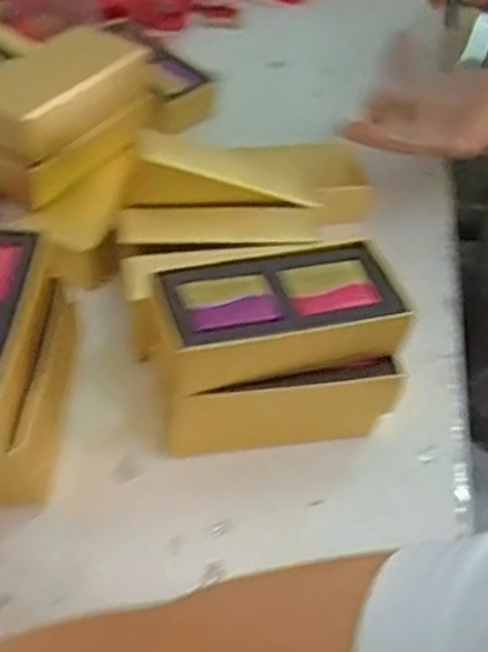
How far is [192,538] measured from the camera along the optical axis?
1.227 ft

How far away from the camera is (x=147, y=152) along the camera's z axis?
1.512 ft

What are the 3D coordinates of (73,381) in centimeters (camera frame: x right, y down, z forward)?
(-9.1, 3.0, 41.5)

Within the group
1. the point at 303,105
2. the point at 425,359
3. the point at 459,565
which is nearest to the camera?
the point at 459,565

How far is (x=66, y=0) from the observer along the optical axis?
2.340 ft

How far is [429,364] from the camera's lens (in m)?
0.464

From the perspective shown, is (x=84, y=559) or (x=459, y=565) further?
(x=84, y=559)

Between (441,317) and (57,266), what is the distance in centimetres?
24.3

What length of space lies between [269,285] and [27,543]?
169mm

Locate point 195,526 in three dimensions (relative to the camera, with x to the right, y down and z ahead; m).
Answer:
(-0.024, 0.099, 0.378)

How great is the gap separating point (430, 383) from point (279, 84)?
369 mm

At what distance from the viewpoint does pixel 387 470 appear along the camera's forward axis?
40.7cm

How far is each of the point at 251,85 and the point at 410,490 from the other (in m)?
0.451

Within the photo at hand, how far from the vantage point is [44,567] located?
36.3cm

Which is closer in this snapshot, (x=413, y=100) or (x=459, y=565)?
(x=459, y=565)

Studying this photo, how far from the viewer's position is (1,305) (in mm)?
346

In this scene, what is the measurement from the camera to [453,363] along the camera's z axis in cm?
46.5

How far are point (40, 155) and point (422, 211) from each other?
10.53 inches

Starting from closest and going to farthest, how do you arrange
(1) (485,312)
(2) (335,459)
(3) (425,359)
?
(2) (335,459)
(3) (425,359)
(1) (485,312)

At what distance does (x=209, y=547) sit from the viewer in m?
0.371

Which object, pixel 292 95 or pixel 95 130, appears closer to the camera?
pixel 95 130

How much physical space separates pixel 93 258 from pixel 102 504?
0.160 m

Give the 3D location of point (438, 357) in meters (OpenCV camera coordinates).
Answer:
(0.120, 0.019, 0.470)
